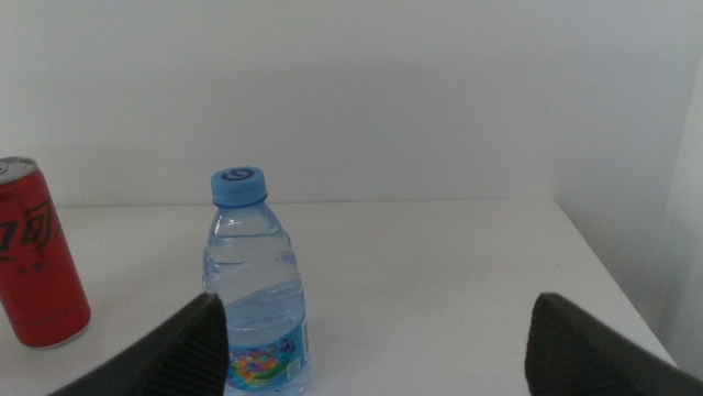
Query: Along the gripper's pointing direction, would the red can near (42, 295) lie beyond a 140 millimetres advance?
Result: Yes
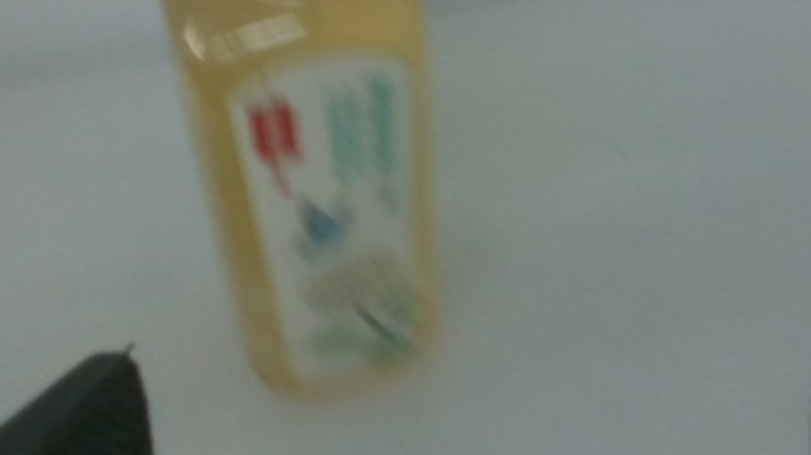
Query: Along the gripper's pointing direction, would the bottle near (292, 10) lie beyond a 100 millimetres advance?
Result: Yes
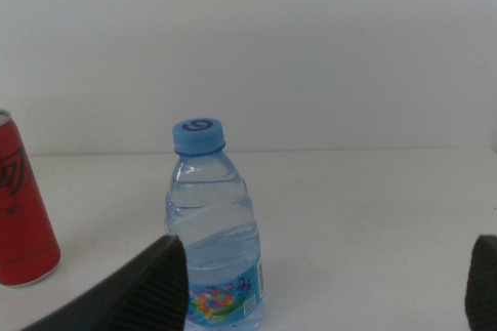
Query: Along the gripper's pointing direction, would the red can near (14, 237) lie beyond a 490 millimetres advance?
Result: No
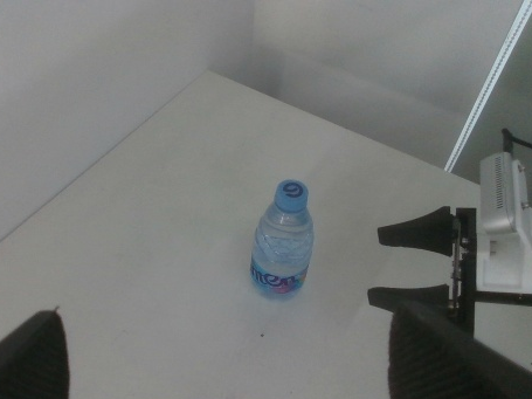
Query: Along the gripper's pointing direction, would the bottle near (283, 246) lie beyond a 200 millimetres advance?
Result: Yes
